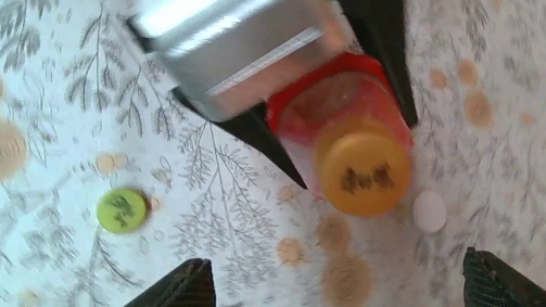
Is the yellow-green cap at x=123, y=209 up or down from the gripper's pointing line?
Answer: Down.
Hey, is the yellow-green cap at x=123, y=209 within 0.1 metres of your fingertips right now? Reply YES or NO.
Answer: NO.
